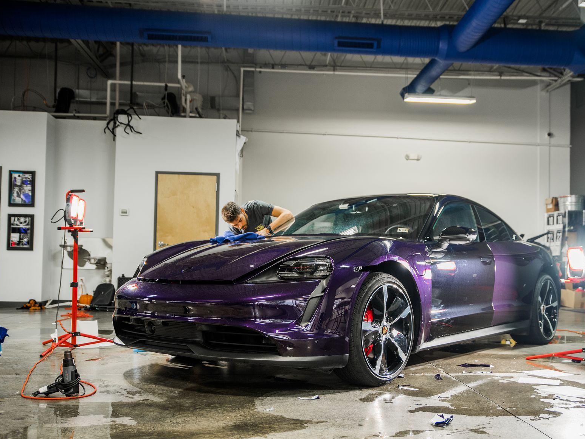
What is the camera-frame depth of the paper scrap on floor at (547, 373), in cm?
377.7
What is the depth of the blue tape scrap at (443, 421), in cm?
250.6
